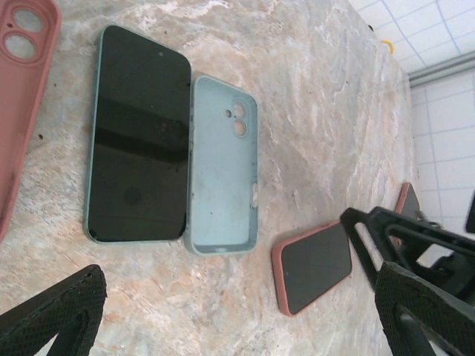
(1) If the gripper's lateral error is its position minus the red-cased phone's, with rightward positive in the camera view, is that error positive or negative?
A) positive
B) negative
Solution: B
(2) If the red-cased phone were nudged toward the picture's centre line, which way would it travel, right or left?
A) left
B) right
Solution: A
